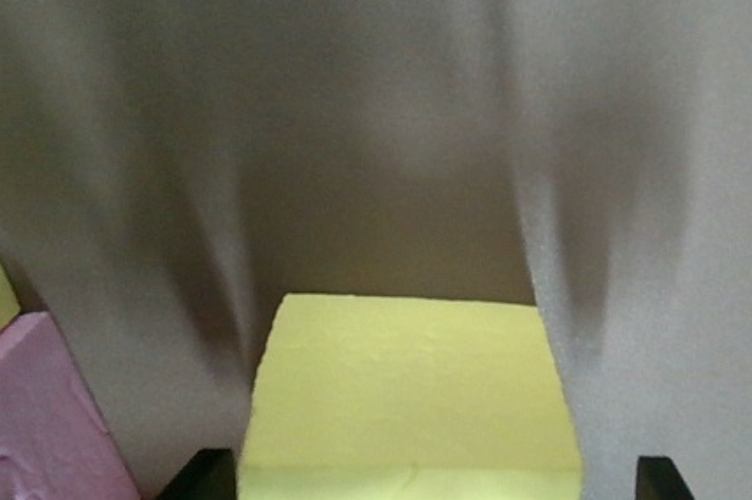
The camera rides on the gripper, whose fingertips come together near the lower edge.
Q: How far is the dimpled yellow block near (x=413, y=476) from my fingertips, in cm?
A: 5.4 centimeters from the fingertips.
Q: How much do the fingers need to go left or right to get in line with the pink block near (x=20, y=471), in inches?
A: 3.5 inches to the left.
